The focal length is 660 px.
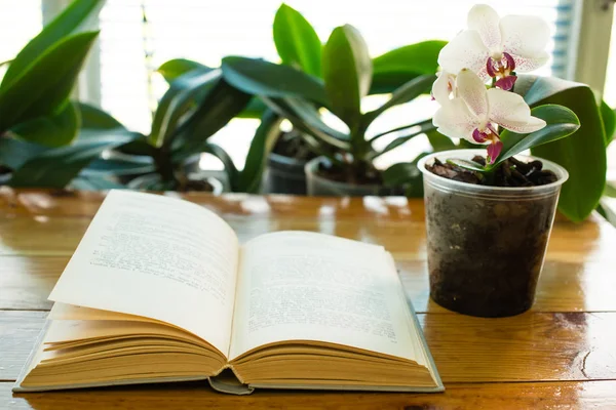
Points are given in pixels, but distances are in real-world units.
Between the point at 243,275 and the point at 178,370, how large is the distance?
0.62 ft

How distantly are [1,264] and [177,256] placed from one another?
1.01 ft

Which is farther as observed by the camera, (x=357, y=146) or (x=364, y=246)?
(x=357, y=146)

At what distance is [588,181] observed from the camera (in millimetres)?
857

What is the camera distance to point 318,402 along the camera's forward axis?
614mm

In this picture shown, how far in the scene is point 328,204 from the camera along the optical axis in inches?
45.2

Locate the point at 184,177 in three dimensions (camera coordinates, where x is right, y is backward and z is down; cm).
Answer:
(-27, -142, -6)

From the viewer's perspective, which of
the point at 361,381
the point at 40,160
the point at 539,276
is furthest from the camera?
the point at 40,160

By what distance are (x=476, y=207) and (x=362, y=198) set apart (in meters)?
0.48

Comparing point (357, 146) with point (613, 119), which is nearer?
point (613, 119)

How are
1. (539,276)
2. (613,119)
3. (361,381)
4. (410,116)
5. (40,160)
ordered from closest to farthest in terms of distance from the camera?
1. (361,381)
2. (539,276)
3. (613,119)
4. (40,160)
5. (410,116)

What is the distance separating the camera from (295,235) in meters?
0.87

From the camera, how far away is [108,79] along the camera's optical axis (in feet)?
6.09

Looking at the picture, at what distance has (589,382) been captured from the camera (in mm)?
651

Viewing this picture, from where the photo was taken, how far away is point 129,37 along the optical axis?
1813 millimetres

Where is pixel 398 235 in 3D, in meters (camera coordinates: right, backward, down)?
(0.14, -1.03, 0.05)

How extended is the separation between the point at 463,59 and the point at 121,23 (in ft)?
4.45

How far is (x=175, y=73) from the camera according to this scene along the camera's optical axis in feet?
4.61

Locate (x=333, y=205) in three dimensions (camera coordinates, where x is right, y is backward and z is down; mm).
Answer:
(44, -1144, 1)

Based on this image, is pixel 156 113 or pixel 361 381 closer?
pixel 361 381

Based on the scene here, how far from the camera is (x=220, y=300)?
0.69 meters

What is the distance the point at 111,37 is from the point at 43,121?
0.63 m

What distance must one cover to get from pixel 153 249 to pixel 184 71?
766 mm
